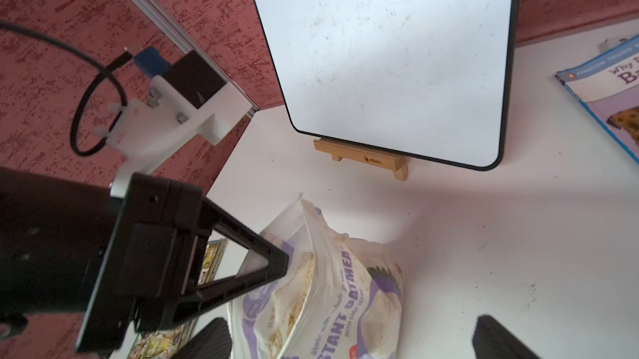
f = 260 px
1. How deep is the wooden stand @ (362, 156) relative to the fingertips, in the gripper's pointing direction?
333 millimeters
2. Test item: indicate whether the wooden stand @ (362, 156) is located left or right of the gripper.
right
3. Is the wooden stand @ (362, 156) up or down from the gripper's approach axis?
down
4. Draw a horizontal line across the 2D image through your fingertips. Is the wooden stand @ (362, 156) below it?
no
